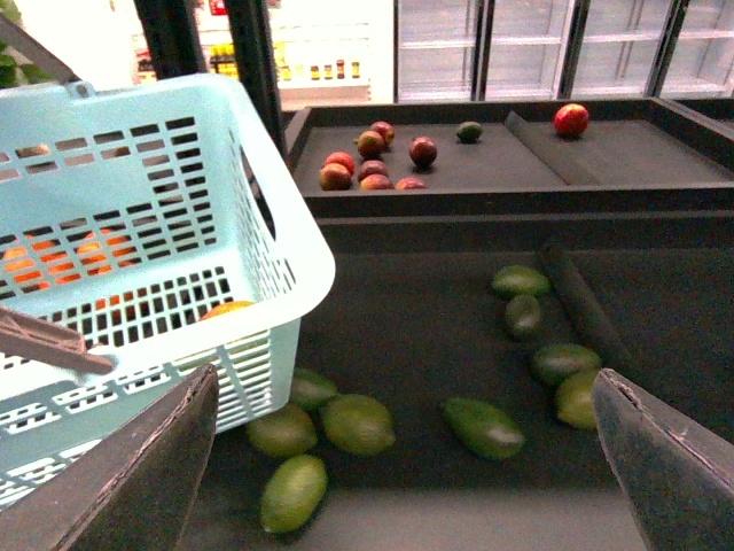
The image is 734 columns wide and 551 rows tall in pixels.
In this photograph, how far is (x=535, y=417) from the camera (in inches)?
21.44

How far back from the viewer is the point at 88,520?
0.061 metres

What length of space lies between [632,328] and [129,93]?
28.10 inches

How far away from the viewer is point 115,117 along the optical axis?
0.392 meters

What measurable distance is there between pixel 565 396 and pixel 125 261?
0.512 m

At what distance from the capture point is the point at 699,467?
0.071 metres

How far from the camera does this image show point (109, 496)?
2.54 inches

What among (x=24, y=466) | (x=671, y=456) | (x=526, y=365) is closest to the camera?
(x=671, y=456)

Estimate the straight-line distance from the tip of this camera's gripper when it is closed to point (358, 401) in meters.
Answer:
0.418

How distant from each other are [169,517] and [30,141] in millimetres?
412

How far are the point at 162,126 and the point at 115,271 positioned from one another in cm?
16.3

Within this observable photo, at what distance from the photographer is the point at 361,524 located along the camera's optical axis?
1.439 ft

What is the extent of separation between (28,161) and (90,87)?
0.268 ft

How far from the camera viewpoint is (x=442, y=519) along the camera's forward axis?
445mm

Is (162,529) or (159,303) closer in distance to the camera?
(162,529)

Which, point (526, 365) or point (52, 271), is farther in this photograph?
point (526, 365)

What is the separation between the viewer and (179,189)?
0.451m

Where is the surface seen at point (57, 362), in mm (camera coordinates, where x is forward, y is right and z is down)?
(190, -130, 34)

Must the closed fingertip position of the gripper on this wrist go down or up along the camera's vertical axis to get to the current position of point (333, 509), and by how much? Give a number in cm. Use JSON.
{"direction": "down", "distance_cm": 20.2}

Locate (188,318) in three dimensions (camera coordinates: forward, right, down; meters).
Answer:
(0.453, -0.178, 0.037)

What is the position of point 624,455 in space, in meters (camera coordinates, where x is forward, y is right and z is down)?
(0.088, 0.050, 0.034)

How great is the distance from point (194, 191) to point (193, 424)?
0.417 m

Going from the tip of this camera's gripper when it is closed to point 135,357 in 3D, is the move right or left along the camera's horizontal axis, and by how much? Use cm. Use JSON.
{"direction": "left", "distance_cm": 11.5}

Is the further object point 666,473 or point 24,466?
point 24,466

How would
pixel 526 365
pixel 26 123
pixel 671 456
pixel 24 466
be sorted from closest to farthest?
pixel 671 456 < pixel 24 466 < pixel 26 123 < pixel 526 365

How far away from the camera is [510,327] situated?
0.670 metres

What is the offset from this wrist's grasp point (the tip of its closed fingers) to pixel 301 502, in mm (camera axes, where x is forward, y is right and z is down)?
(325, -70, 185)
